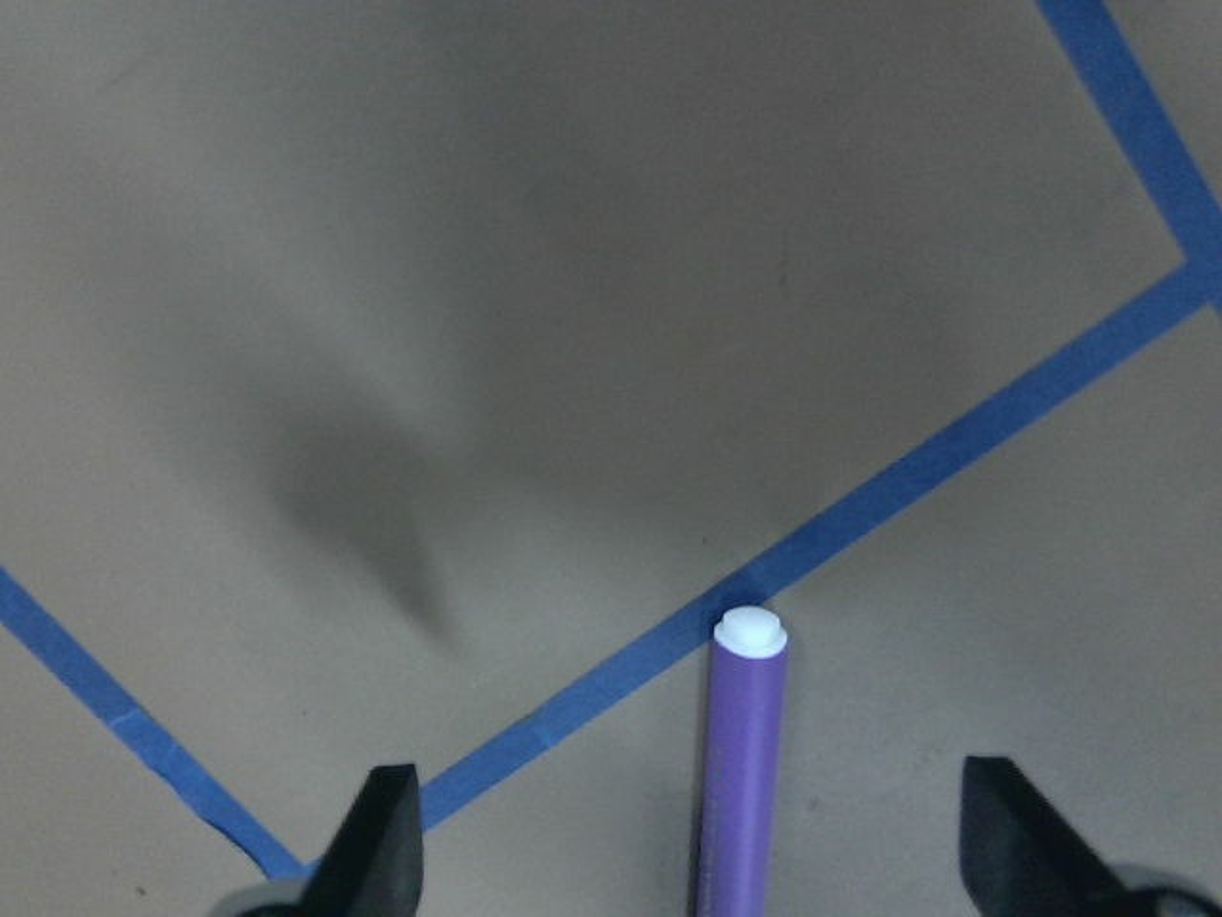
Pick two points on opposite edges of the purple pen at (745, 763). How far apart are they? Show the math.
Physical size ≈ 1.5 cm
Opposite edges: (706, 760), (776, 766)
Size in pixels = √((776 - 706)² + (766 - 760)²) = 70 px
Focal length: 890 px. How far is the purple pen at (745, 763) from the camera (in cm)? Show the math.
Distance from the camera = focal length · physical size / size in pixels = 890 · 1.5 / 70 = 19.1 cm
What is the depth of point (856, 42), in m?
0.161
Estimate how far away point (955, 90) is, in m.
0.164
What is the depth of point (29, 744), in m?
0.198
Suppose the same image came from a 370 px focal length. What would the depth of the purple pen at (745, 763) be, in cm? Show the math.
Distance from the camera = focal length · physical size / size in pixels = 370 · 1.5 / 70 = 7.9 cm
